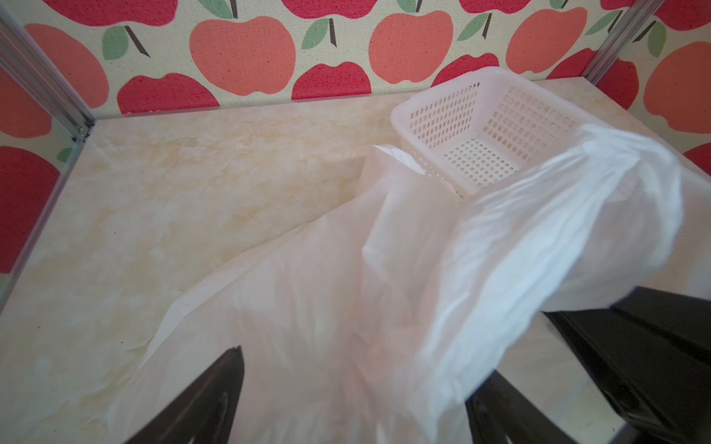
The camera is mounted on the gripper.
Given pixel (278, 194) and pixel (330, 42), return the one closer to the camera.
Answer:
pixel (278, 194)
the depth at pixel (610, 121)?
Answer:
55 centimeters
Looking at this photo, would you say pixel (140, 103) is nearer to the camera than pixel (184, 204)?
Answer:
nope
how far between pixel (278, 194) and pixel (330, 42)
Answer:
32 centimeters
Pixel (610, 121) from pixel (140, 103), distance?
Answer:
100 centimeters
Does pixel (569, 119) or pixel (609, 123) sit farther from the camera?
Answer:
pixel (609, 123)
